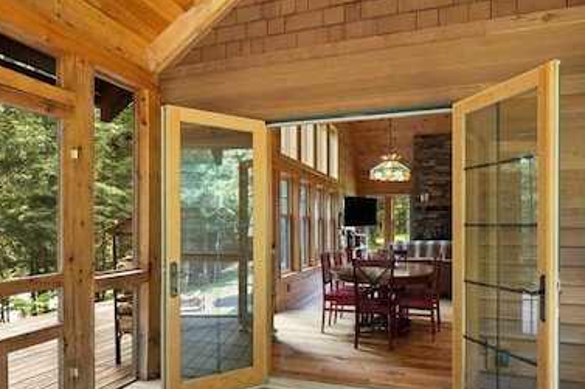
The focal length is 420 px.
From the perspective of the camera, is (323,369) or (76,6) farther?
(323,369)

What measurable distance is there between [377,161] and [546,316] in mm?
9729

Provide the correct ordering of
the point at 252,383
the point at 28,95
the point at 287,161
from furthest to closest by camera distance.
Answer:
1. the point at 287,161
2. the point at 252,383
3. the point at 28,95

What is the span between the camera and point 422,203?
32.4 ft

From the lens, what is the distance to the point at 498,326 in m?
2.55

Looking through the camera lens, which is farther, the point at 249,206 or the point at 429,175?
the point at 429,175

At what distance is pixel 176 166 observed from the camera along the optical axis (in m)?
3.08

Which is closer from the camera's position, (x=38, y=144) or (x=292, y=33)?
(x=38, y=144)

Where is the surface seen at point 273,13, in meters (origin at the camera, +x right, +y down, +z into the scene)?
(-0.14, -1.45, 3.53)

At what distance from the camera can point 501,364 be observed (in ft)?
8.20

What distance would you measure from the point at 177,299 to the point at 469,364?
7.00ft

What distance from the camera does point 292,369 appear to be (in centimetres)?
370

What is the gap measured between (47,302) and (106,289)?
0.49 meters

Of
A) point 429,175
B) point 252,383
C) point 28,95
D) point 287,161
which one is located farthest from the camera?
point 429,175

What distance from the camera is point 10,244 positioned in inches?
104

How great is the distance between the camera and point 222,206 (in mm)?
3363

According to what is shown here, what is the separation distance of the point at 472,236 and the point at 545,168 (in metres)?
0.79

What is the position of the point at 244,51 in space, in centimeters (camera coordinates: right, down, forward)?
(-39, -117, 360)

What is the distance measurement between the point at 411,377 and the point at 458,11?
9.51ft

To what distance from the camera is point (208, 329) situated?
3.22 meters

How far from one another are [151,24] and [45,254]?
1961 mm

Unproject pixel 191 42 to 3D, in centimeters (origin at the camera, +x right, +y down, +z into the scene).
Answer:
(-84, -126, 366)

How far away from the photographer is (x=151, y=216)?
3.65 meters
